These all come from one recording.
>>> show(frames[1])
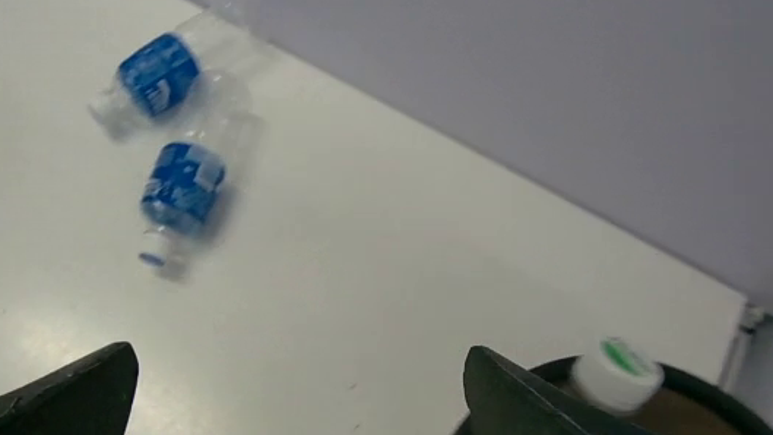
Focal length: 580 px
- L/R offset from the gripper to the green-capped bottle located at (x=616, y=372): 13.7 cm right
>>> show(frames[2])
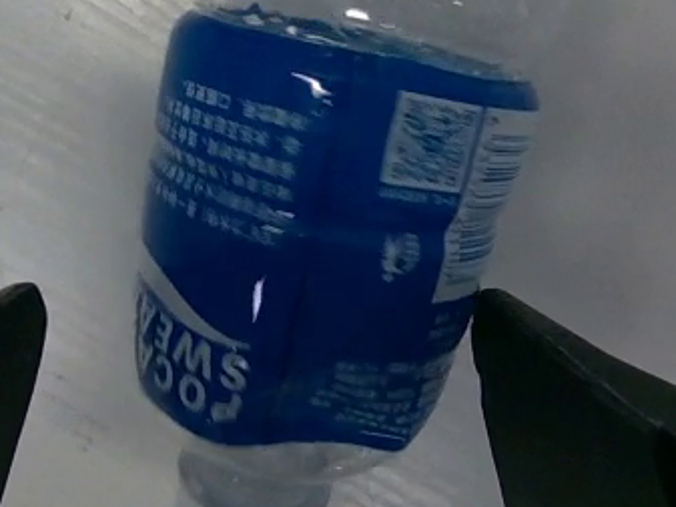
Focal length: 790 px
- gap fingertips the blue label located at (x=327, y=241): 3.4 cm
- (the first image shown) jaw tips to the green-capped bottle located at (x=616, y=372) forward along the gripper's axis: 5.3 cm
